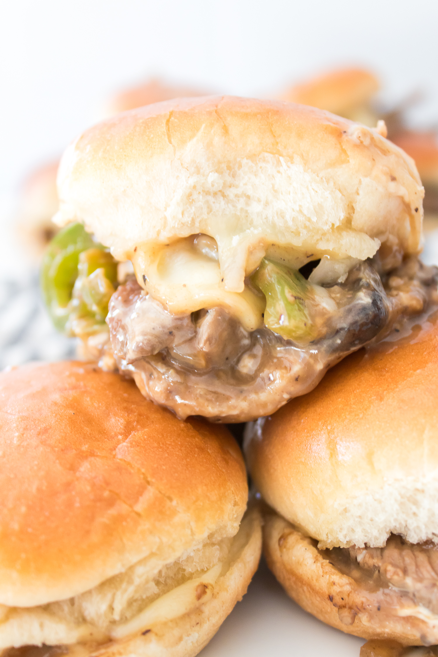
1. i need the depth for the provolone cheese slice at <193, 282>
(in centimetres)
Somewhere near 14 centimetres.
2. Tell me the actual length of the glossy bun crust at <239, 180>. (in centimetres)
Best guess, 6 centimetres.
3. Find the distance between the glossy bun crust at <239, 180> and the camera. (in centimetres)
The camera is 14 centimetres from the glossy bun crust at <239, 180>.
